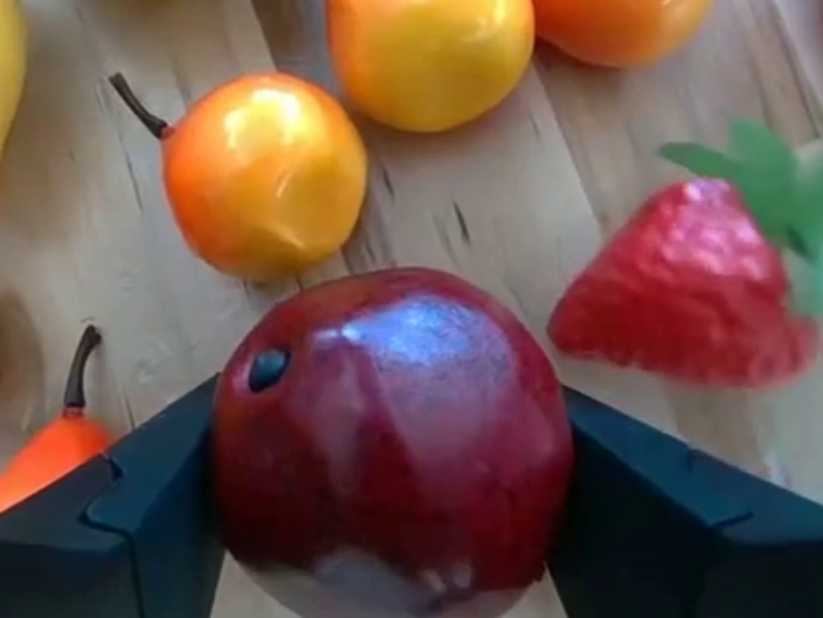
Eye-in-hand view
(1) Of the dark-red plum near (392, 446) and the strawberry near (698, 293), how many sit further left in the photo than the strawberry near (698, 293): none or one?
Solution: One.
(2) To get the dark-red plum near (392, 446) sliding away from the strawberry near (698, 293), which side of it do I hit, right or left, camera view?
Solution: Right.
